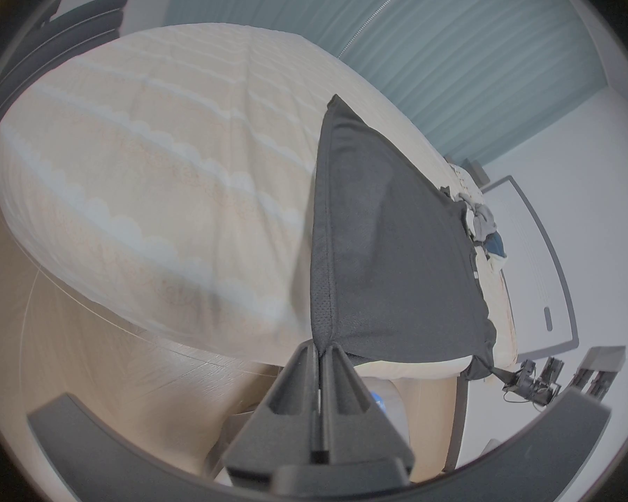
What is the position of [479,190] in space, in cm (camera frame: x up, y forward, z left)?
(52.6, 118.0, -143.3)

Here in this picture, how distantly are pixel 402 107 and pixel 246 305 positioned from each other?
178.3cm

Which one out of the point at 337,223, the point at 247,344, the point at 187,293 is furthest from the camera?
the point at 337,223

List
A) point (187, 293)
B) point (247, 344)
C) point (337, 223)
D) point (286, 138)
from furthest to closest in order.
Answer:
1. point (286, 138)
2. point (337, 223)
3. point (247, 344)
4. point (187, 293)

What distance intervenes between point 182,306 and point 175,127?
15.1 centimetres

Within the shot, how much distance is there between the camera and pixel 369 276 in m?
0.163

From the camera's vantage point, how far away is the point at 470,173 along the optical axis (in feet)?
4.460

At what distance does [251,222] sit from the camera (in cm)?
13.0

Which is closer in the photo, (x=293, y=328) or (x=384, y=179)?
(x=293, y=328)

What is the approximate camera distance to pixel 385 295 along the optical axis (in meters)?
0.167

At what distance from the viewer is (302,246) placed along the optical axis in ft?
0.481

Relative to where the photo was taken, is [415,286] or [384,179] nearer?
[415,286]

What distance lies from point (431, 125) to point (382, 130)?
1.404m

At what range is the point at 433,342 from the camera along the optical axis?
19.3 cm

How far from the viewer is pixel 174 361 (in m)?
0.338

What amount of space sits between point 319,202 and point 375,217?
0.075 meters

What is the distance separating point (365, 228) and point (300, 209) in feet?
0.232

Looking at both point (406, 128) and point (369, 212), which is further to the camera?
point (406, 128)

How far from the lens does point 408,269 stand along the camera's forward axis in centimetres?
20.3

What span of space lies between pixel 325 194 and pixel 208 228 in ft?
0.353

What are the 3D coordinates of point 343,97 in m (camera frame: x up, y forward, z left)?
(0.386, 0.370, -0.071)

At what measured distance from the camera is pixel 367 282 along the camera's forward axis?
160 mm

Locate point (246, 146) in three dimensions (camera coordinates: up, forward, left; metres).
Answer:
(0.098, 0.152, 0.064)
